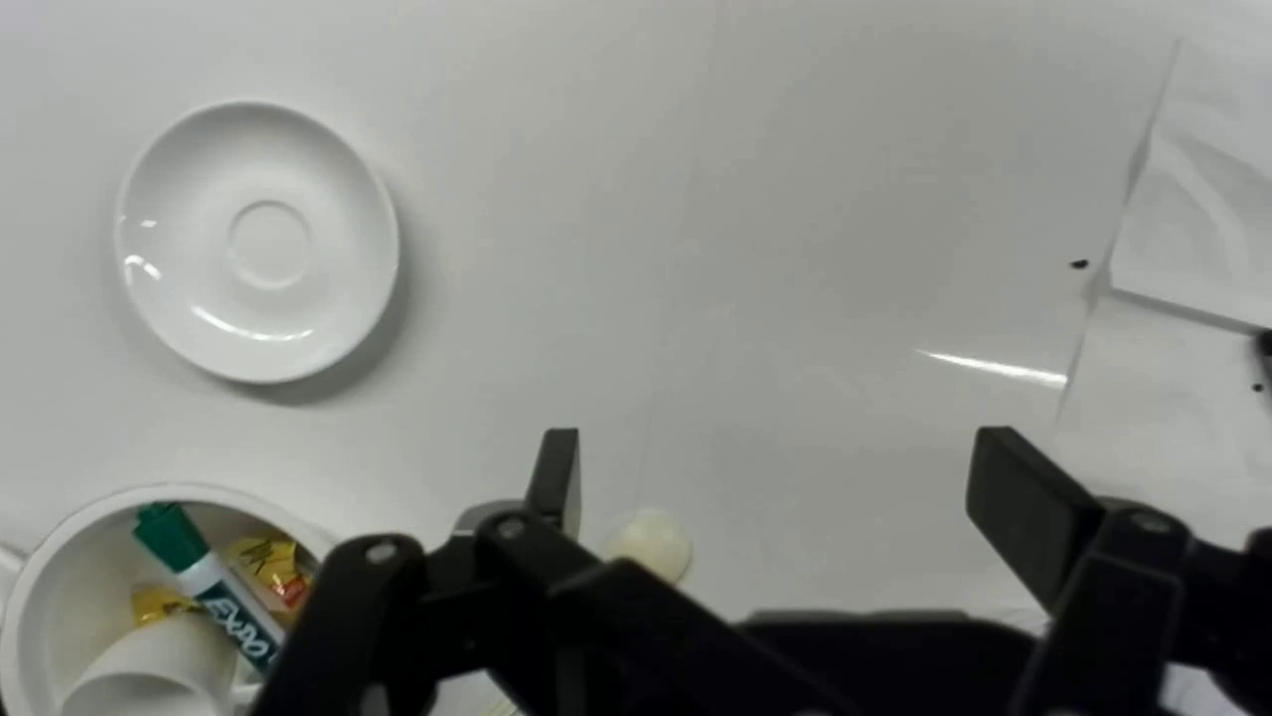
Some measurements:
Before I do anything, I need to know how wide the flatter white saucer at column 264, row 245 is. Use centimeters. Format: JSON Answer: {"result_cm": 11.9}
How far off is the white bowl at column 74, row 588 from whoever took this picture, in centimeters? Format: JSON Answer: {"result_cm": 30.6}
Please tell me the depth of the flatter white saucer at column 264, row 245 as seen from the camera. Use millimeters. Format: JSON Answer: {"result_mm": 336}
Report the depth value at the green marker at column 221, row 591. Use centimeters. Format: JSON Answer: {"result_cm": 31.5}
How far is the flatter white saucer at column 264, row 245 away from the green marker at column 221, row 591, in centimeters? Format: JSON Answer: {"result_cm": 15.5}
